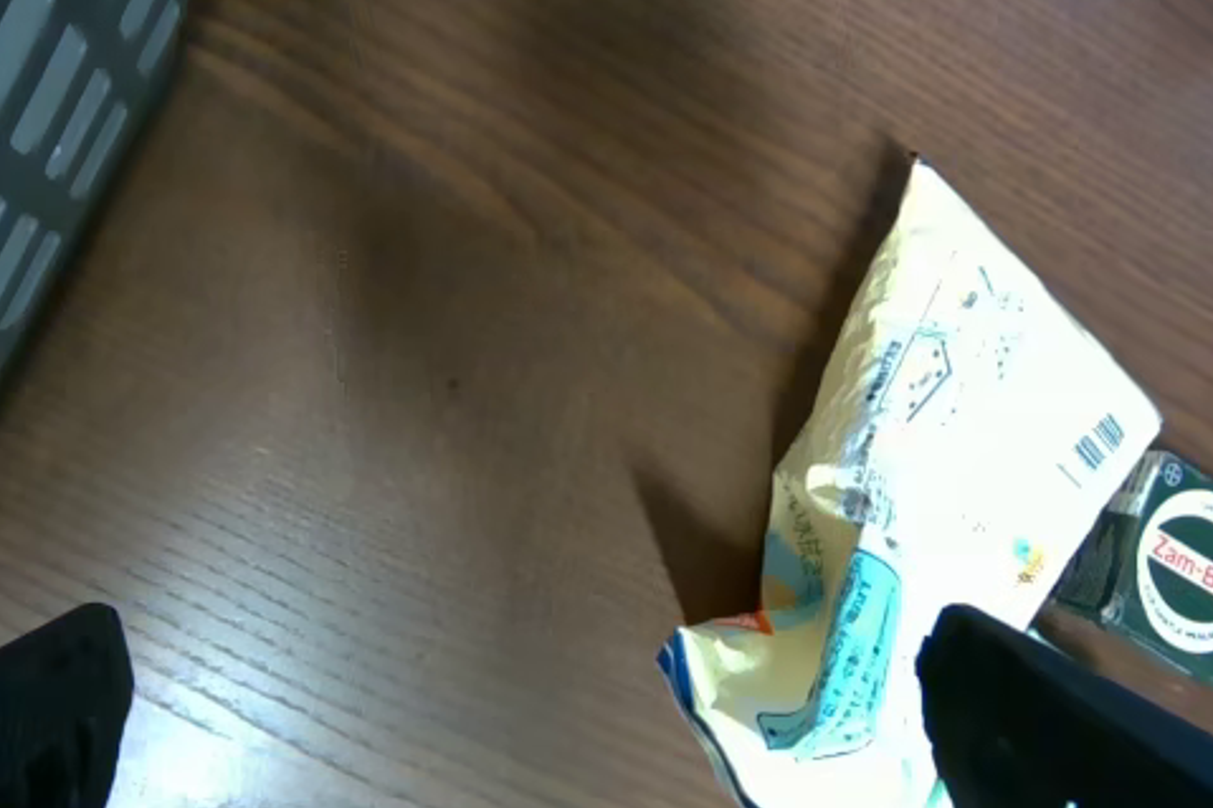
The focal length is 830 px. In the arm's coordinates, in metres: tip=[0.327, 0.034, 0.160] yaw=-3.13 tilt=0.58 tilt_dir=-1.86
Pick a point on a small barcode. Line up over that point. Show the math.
Small barcode: at (1100, 441)
Going straight down, the gripper lands at: (409, 516)
Error right in the picture ~ 0.218 m
Error up in the picture ~ 0.025 m
Picture right, in the arm's axes = (cos(yaw), sin(yaw)) = (cos(-3.13), sin(-3.13)) = (-1.000, -0.012)
Picture up, in the arm's axes = (-sin(yaw), cos(yaw)) = (0.012, -1.000)
Move = error right * picture right + error up * picture up = 0.218 * (-1.000, -0.012) + 0.025 * (0.012, -1.000) = (-0.218, -0.028) m
New position = tip + move = (0.327, 0.034) + (-0.218, -0.028) = (0.109, 0.006) m
Length of the move = sqrt((-0.218)**2 + (-0.028)**2) = 0.220 m
Lined up before the move (within 0.02 m)? 0.220 >= 0.02, so no
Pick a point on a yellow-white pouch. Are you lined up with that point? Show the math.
Yellow-white pouch: at (981, 426)
Going straight down, the gripper lands at: (409, 516)
Error right in the picture ~ 0.168 m
Error up in the picture ~ 0.030 m
Picture right, in the arm's axes = (cos(yaw), sin(yaw)) = (cos(-3.13), sin(-3.13)) = (-1.000, -0.012)
Picture up, in the arm's axes = (-sin(yaw), cos(yaw)) = (0.012, -1.000)
Move = error right * picture right + error up * picture up = 0.168 * (-1.000, -0.012) + 0.030 * (0.012, -1.000) = (-0.168, -0.032) m
New position = tip + move = (0.327, 0.034) + (-0.168, -0.032) = (0.159, 0.002) m
Length of the move = sqrt((-0.168)**2 + (-0.032)**2) = 0.171 m
Lined up (within 0.02 m)? 0.171 >= 0.02, so no
